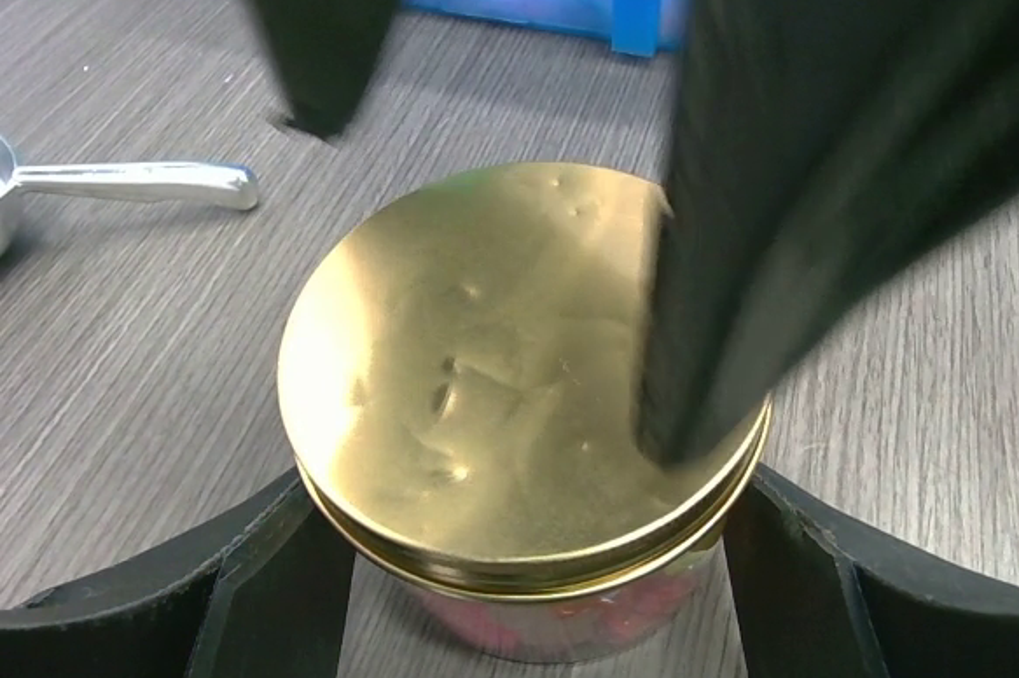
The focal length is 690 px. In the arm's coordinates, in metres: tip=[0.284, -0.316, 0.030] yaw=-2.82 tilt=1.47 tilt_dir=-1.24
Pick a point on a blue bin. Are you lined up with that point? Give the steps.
Blue bin: pixel (623, 2)
Spot straight below the gripper: (545, 467)
Error right in the image: about 0.027 m
Error up in the image: about 0.174 m
Image right, in the arm's axes = (cos(yaw), sin(yaw)) = (cos(-2.82), sin(-2.82)) = (-0.949, -0.316)
Image up, in the arm's axes = (-sin(yaw), cos(yaw)) = (0.316, -0.949)
Move = error right * image right + error up * image up = 0.027 * (-0.949, -0.316) + 0.174 * (0.316, -0.949) = (0.029, -0.174) m
New position = tip + move = (0.284, -0.316) + (0.029, -0.174) = (0.313, -0.490) m
Distance to move = sqrt(0.029^2 + (-0.174)^2) = 0.176 m
Lined up (within 0.02 m)? 0.176 >= 0.02, so no
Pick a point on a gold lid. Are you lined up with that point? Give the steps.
Gold lid: pixel (460, 345)
Spot straight below the gripper: (545, 467)
Error right in the image: about -0.009 m
Error up in the image: about -0.002 m
Image right, in the arm's axes = (cos(yaw), sin(yaw)) = (cos(-2.82), sin(-2.82)) = (-0.949, -0.316)
Image up, in the arm's axes = (-sin(yaw), cos(yaw)) = (0.316, -0.949)
Move = error right * image right + error up * image up = -0.009 * (-0.949, -0.316) + (-0.002) * (0.316, -0.949) = (0.008, 0.005) m
New position = tip + move = (0.284, -0.316) + (0.008, 0.005) = (0.292, -0.311) m
Distance to move = sqrt(0.008^2 + 0.005^2) = 0.009 m
Lined up (within 0.02 m)? 0.009 < 0.02, so yes
